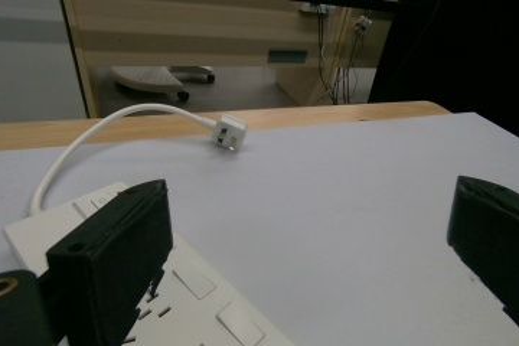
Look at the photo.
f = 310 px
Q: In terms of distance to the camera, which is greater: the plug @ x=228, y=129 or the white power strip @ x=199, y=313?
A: plug
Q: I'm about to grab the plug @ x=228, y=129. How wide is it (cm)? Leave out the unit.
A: 3.3
